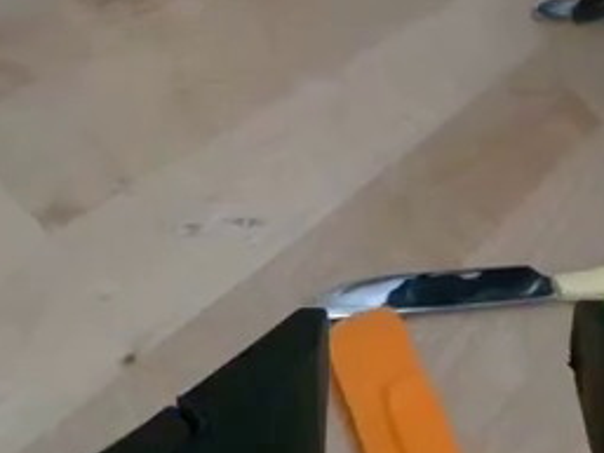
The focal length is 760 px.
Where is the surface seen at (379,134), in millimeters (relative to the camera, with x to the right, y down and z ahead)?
(32, -37, 305)

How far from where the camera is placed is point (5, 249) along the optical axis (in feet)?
0.748

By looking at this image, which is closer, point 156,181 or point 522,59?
point 156,181

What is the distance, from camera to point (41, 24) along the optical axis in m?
0.269

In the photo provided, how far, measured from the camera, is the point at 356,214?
28.2 cm

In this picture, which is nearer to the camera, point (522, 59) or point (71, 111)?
point (71, 111)

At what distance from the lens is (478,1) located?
1.221 feet

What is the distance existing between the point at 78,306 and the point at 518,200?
183 millimetres

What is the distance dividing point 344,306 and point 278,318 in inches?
0.93

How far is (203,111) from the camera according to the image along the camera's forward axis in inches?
10.92

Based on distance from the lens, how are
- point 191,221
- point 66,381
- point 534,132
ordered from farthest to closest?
point 534,132, point 191,221, point 66,381

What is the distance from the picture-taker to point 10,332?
0.218m

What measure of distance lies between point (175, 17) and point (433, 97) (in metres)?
0.113

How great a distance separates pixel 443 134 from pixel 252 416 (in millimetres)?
260

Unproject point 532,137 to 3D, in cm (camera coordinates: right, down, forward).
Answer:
(10.6, -4.1, 34.0)

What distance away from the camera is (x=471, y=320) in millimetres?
279

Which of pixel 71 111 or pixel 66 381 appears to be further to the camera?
pixel 71 111

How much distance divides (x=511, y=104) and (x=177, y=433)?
0.304 metres

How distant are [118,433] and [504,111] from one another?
21.8cm

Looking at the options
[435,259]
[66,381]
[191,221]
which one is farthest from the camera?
[435,259]

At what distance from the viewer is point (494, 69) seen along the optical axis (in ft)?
1.155

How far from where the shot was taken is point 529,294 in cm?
28.9

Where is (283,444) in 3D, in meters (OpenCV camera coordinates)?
(-0.002, 0.022, 0.078)
